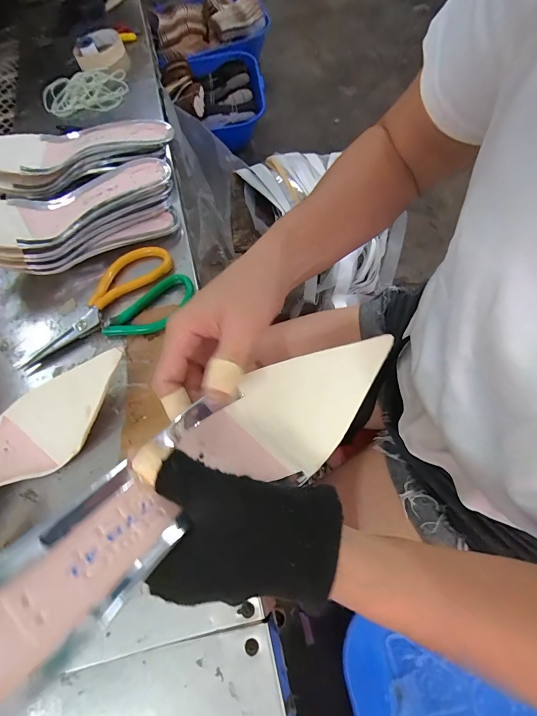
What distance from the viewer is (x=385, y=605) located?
176 millimetres

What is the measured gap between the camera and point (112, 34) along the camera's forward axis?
576mm

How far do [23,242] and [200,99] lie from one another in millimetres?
1372

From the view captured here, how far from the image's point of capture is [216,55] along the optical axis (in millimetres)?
1533

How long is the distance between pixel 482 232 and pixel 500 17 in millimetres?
110

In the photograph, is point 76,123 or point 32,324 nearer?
point 32,324

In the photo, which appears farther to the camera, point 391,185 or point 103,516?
point 391,185

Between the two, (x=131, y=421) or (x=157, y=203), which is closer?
(x=131, y=421)

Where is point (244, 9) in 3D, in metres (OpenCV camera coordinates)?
(-0.113, -1.641, 1.621)

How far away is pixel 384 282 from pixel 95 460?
0.67 m

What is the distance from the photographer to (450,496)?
35.5cm

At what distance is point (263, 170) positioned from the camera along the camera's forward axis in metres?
0.79

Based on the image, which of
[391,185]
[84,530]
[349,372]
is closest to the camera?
[84,530]

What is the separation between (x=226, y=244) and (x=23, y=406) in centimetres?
91.5

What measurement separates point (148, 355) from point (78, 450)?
107 mm

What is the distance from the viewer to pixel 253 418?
22.5 cm

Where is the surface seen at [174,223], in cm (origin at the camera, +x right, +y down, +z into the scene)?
(-11.1, -15.8, 40.6)

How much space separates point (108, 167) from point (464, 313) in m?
0.46

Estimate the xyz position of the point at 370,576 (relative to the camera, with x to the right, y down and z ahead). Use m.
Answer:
(0.053, 0.114, 0.179)

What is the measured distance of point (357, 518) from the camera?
0.40m

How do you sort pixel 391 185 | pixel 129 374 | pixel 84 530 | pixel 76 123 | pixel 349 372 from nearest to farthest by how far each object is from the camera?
pixel 84 530 < pixel 349 372 < pixel 391 185 < pixel 129 374 < pixel 76 123

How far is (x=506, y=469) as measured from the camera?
230 mm

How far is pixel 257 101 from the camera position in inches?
58.39
